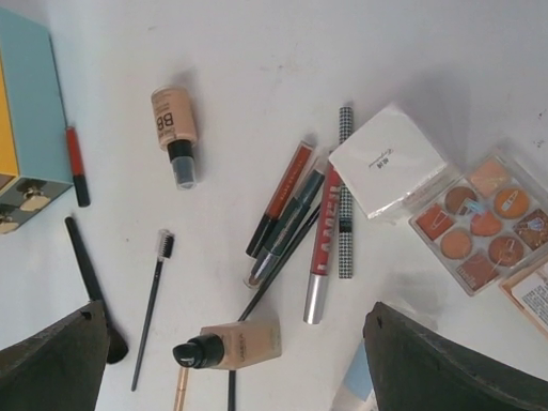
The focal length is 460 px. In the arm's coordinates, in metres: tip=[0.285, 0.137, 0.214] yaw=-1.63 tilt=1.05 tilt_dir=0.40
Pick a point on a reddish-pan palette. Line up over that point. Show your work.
Reddish-pan palette: at (490, 224)
Going straight down, the gripper lands at: (424, 280)
Error right in the image ≈ 0.041 m
Error up in the image ≈ 0.036 m
Image right, in the arm's axes = (cos(yaw), sin(yaw)) = (cos(-1.63), sin(-1.63)) = (-0.059, -0.998)
Image up, in the arm's axes = (-sin(yaw), cos(yaw)) = (0.998, -0.059)
Move = error right × image right + error up × image up = 0.041 × (-0.059, -0.998) + 0.036 × (0.998, -0.059) = (0.034, -0.043) m
Target = tip + move = (0.285, 0.137) + (0.034, -0.043) = (0.319, 0.094) m
Length of the move = √(0.034² + (-0.043)²) = 0.055 m
Already lined up (within 0.02 m)? 0.055 ≥ 0.02, so no
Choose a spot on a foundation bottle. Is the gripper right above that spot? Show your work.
Foundation bottle: at (229, 347)
Going straight down, the gripper lands at: (424, 280)
Error right in the image ≈ -0.116 m
Error up in the image ≈ -0.049 m
Image right, in the arm's axes = (cos(yaw), sin(yaw)) = (cos(-1.63), sin(-1.63)) = (-0.059, -0.998)
Image up, in the arm's axes = (-sin(yaw), cos(yaw)) = (0.998, -0.059)
Move = error right × image right + error up × image up = -0.116 × (-0.059, -0.998) + (-0.049) × (0.998, -0.059) = (-0.042, 0.119) m
Target = tip + move = (0.285, 0.137) + (-0.042, 0.119) = (0.243, 0.256) m
Length of the move = √((-0.042)² + 0.119²) = 0.126 m
Lined up (within 0.02 m)? 0.126 ≥ 0.02, so no
